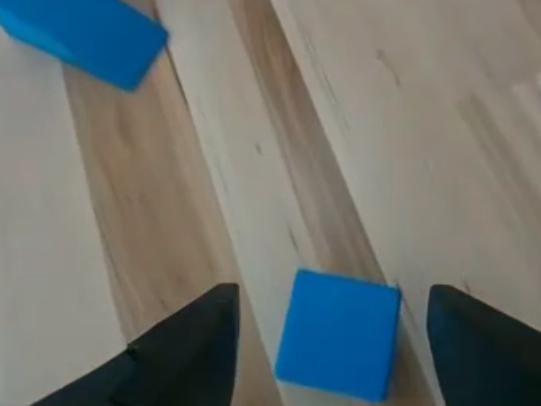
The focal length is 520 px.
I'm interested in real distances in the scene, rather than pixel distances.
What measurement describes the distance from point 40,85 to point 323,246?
5.16 inches

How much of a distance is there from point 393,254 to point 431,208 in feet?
0.07

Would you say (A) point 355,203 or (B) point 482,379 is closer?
(B) point 482,379

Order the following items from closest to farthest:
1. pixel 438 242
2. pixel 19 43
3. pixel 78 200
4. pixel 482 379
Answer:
pixel 482 379 < pixel 438 242 < pixel 78 200 < pixel 19 43

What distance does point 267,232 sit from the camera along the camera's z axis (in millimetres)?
180

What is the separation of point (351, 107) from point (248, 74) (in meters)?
0.04

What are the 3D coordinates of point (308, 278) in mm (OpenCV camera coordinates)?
(12, 23, 154)

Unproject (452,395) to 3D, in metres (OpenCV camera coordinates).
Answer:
(0.034, 0.035, 0.092)

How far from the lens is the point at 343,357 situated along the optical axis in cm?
14.7

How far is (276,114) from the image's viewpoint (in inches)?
7.65

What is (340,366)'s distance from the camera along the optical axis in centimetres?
14.6

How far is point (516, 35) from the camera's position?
192 mm

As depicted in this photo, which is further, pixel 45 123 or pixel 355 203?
pixel 45 123

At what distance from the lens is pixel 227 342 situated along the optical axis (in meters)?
0.09

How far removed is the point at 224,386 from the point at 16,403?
0.12 metres

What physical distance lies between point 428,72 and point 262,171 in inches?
2.84

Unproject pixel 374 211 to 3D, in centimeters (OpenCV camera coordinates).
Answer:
(3.6, 0.3, 17.8)

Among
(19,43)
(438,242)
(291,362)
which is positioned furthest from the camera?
(19,43)

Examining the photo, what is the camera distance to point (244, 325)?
172mm

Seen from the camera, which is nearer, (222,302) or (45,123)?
(222,302)

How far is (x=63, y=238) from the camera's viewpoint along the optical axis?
19.0 cm

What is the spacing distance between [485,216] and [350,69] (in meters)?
0.07

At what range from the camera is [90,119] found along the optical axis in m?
0.20
